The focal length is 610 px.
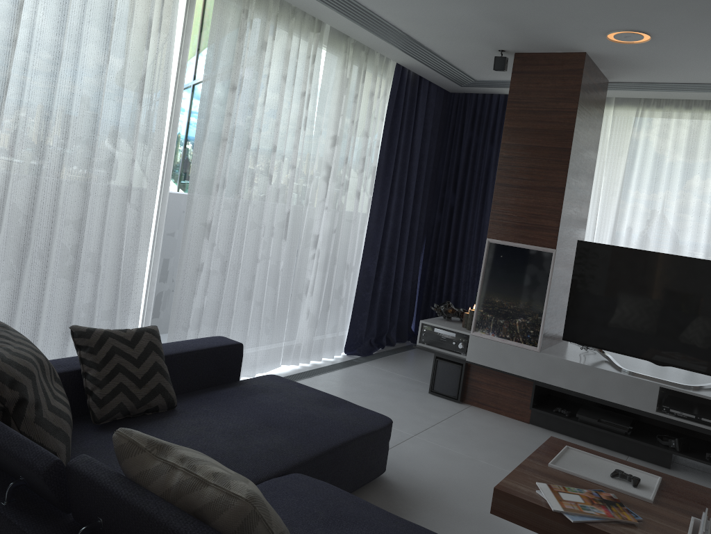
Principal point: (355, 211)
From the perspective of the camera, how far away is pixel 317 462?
2.48m

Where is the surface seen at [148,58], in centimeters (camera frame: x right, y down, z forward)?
(-112, -83, 332)

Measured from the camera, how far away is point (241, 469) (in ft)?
7.26

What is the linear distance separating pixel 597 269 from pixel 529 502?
7.42ft

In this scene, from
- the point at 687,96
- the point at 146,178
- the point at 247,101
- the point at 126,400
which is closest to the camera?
the point at 126,400

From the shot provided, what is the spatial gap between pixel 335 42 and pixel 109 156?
2041 millimetres

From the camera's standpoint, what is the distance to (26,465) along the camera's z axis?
4.96 ft

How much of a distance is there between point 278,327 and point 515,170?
2051 mm

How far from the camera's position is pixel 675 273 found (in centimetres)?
390

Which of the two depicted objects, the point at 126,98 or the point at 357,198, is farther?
the point at 357,198

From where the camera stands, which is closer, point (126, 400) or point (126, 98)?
point (126, 400)

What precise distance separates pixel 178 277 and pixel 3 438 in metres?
2.04

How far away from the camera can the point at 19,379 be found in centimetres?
183

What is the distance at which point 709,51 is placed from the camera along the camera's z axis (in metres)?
3.76

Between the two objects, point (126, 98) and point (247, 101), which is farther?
point (247, 101)

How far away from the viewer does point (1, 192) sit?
2.76 m

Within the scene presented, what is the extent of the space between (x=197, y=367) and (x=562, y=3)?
270 cm

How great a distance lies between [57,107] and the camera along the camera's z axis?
2.95 meters

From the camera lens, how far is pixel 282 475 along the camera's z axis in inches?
90.1

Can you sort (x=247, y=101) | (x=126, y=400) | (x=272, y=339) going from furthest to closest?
1. (x=272, y=339)
2. (x=247, y=101)
3. (x=126, y=400)

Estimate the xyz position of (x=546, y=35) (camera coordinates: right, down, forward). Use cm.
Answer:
(122, -113, 392)

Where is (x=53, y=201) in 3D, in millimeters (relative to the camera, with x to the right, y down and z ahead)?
(-1460, -53, 2962)

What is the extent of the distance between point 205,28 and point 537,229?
256 cm
